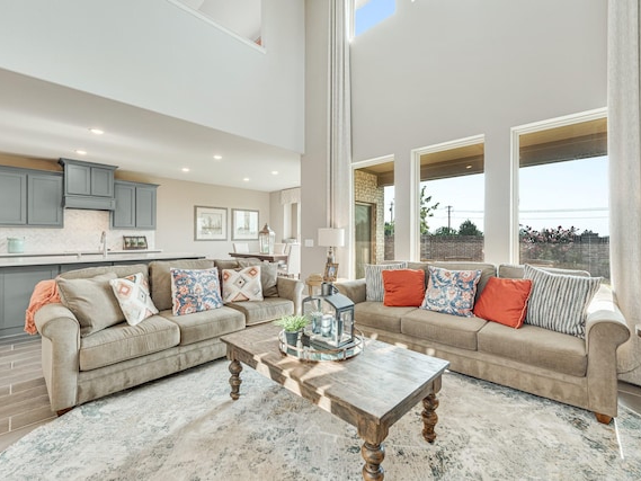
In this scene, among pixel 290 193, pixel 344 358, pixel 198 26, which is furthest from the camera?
pixel 290 193

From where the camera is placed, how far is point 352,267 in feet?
15.0

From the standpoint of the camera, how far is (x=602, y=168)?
2.81 meters

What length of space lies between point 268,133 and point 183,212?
12.8ft

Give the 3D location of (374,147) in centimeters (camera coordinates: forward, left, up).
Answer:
(429, -75, 131)

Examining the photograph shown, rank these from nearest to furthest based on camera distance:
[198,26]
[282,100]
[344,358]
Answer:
[344,358] < [198,26] < [282,100]

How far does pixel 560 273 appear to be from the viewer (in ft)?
8.69

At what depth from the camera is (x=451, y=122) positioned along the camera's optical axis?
3567mm

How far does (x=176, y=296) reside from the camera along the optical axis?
2.84 m

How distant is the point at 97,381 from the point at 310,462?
159 cm

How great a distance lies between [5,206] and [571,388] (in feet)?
24.1

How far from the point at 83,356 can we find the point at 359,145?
3867 millimetres

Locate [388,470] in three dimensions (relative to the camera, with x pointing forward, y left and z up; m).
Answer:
(1.53, -0.34, -1.15)

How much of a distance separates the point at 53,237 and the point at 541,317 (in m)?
7.32

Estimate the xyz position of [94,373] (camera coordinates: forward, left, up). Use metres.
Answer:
(2.11, 1.56, -0.91)

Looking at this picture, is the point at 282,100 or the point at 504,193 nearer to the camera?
the point at 504,193

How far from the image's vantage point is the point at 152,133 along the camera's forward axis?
156 inches

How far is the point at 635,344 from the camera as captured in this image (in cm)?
243

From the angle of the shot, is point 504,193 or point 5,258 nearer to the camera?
point 504,193

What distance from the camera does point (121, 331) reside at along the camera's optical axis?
2.29m

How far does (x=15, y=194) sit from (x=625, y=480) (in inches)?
294

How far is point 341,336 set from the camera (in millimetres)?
1977
